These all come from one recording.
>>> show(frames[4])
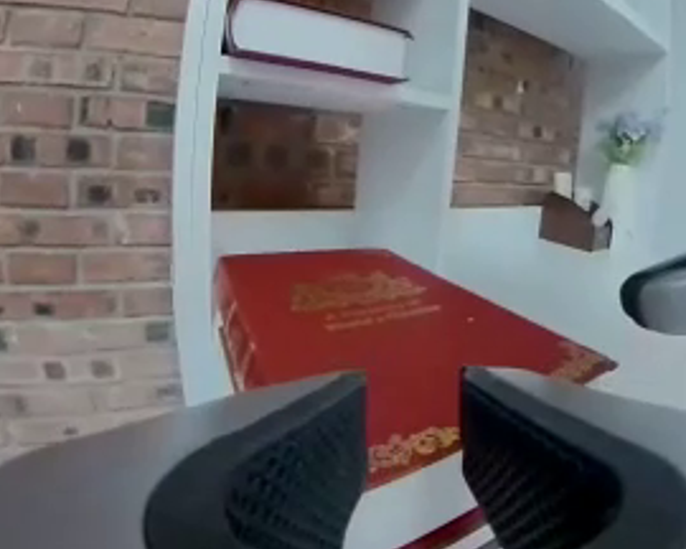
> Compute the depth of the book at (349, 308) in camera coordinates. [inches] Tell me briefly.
Roughly 10.3 inches.
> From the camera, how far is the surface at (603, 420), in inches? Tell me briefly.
2.9 inches, roughly.
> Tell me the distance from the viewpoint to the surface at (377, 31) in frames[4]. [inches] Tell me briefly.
Roughly 12.3 inches.
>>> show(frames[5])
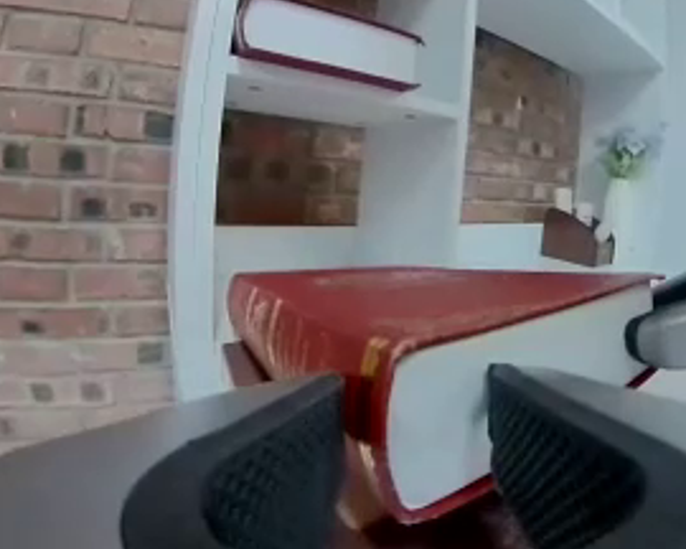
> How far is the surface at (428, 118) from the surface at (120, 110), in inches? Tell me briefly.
About 17.4 inches, straight-line.
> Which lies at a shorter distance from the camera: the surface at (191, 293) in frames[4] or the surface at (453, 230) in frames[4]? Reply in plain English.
The surface at (191, 293) in frames[4], by the look of it.
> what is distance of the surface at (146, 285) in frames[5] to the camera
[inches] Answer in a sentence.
It's 23.2 inches away.
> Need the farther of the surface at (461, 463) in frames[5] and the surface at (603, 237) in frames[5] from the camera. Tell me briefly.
The surface at (603, 237) in frames[5], by depth.
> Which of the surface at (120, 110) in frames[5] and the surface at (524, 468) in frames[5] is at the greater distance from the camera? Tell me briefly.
The surface at (120, 110) in frames[5], I'd say.
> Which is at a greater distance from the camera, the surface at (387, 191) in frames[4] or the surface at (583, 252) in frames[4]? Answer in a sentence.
The surface at (583, 252) in frames[4] is deeper.
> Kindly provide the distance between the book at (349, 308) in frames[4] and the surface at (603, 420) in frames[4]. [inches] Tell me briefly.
7.7 inches or so.
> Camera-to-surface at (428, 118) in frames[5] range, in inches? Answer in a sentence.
I'd estimate 16.5 inches.
